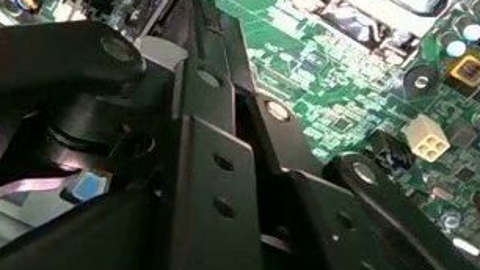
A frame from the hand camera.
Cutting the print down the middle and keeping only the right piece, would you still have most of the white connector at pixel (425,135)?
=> yes
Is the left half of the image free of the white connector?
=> yes
